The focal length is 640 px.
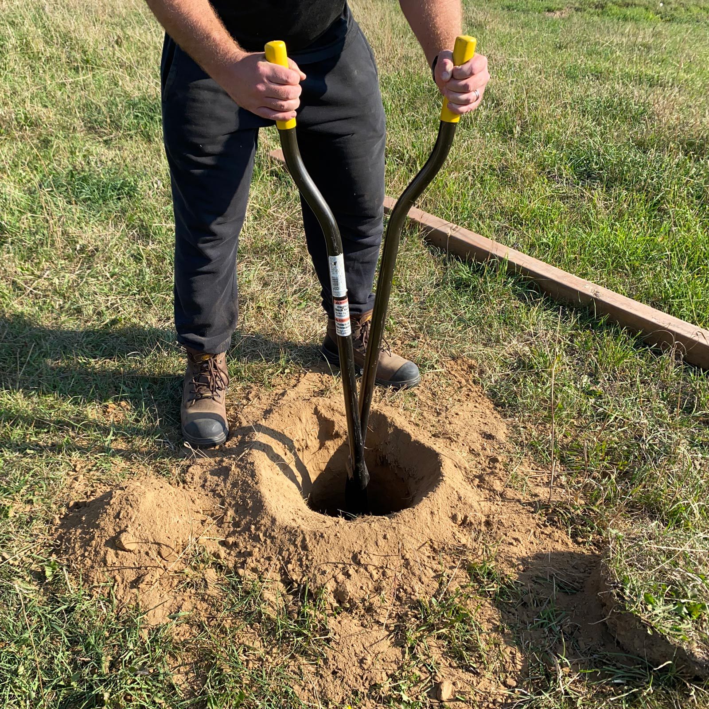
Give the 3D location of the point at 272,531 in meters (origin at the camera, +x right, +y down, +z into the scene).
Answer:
(-0.27, 0.58, 2.11)

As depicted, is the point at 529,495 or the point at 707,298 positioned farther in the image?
the point at 707,298

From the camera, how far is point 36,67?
5.49 m

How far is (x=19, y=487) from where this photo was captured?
2352mm

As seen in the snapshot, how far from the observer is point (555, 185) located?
13.9 ft

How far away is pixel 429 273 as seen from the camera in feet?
11.7

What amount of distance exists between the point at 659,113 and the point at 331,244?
4.19m

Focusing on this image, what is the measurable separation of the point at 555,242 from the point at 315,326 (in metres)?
1.51

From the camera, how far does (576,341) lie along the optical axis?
309 centimetres

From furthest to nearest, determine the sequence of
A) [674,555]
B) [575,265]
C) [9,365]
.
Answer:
[575,265] > [9,365] > [674,555]

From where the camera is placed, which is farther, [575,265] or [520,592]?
[575,265]

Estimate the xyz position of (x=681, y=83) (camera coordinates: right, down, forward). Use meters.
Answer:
(2.95, -2.44, 5.73)

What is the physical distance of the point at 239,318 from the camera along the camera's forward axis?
3.29m

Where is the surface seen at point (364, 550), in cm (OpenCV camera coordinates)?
(3, 63, 204)

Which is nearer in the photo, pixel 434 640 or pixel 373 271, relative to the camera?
pixel 434 640

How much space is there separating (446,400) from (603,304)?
3.33 feet

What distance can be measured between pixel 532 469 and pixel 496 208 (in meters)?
2.09

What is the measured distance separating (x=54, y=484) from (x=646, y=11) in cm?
1153

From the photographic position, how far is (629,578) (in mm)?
1794

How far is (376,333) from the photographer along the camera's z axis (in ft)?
6.98

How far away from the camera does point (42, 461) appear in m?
2.46

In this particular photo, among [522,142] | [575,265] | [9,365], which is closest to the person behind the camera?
[9,365]

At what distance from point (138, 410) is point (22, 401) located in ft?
1.62
